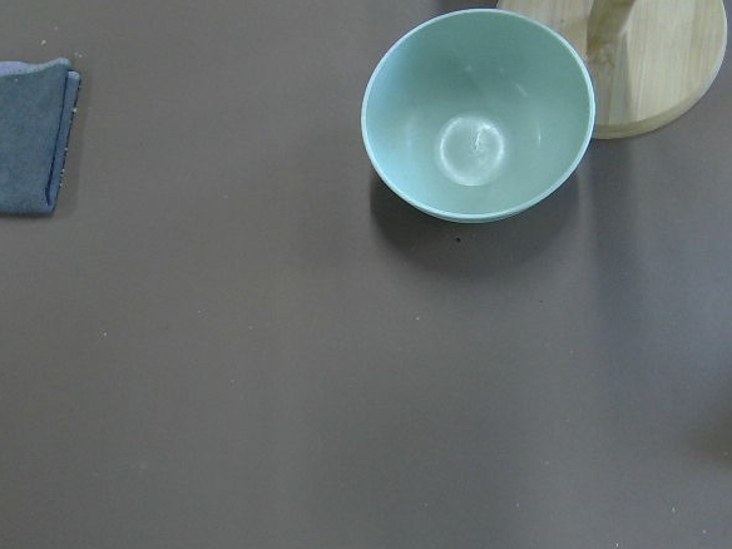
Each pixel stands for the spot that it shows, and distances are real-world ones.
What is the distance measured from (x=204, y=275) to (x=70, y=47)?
0.235 meters

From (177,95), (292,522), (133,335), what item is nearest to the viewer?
(292,522)

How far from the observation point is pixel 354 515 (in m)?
0.358

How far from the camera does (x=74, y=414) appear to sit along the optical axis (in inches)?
15.97

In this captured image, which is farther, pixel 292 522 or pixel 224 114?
pixel 224 114

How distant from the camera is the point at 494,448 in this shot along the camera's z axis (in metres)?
0.351

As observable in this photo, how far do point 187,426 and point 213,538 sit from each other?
2.84 inches

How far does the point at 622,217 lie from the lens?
0.365 m

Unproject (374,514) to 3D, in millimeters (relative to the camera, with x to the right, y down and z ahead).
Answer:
(5, 147, 356)

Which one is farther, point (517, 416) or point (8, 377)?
point (8, 377)

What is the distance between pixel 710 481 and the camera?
0.326 m

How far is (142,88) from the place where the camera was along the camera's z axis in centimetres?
45.2

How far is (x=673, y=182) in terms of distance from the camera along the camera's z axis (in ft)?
1.192

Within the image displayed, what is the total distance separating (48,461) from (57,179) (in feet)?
0.680

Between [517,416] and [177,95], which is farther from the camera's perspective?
[177,95]

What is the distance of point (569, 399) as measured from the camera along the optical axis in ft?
1.144

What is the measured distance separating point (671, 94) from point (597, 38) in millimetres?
60

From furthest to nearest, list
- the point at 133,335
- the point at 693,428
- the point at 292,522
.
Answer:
the point at 133,335 > the point at 292,522 > the point at 693,428

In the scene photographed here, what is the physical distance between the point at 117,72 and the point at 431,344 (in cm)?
32.8

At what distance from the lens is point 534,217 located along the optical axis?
375mm

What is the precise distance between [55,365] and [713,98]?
0.482 metres

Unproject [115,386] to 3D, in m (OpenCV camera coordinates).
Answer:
(-0.173, 0.078, 0.404)

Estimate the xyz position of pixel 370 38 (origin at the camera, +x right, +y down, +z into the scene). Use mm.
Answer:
(3, -174, 424)
